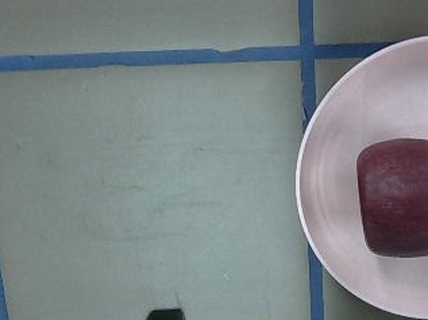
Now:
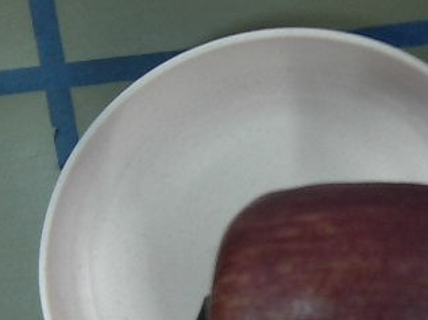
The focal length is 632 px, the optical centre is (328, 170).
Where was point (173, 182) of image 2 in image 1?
[369, 121]
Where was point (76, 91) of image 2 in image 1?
[317, 61]
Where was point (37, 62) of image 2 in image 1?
[297, 43]
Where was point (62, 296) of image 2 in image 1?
[303, 181]
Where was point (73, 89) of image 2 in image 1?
[316, 60]
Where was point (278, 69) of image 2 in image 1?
out of view
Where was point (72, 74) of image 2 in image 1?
[317, 52]
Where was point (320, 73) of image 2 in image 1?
out of view
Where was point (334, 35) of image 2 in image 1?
out of view
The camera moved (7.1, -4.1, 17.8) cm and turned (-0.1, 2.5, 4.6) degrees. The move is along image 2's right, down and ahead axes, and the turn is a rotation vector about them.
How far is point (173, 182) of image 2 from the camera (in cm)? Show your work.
In image 1: (369, 121)
Lens distortion: small
Without the rotation = (369, 121) rotated by (0.1, -2.5, -4.6) degrees = (337, 118)
Shift in x = 337 - 173 = 164 px
Pixels from centre = 337 - 328 = 9 px
Depth = (focal length × move right - pixels from centre × move ahead) / shift = (632 × 7.1 - 9 × 17.8) / 164 = (4487.2 - 160.2) / 164 = 4327 / 164 = 26.4 cm
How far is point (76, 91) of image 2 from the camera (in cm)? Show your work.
In image 1: (317, 61)
Lens distortion: small
Without the rotation = (317, 61) rotated by (0.1, -2.5, -4.6) degrees = (281, 62)
Shift in x = 281 - 76 = 205 px
Pixels from centre = 281 - 328 = -47 px
Depth = (focal length × move right - pixels from centre × move ahead) / shift = (632 × 7.1 - (-47) × 17.8) / 205 = (4487.2 - (-836.6)) / 205 = 5323.8 / 205 = 26.0 cm
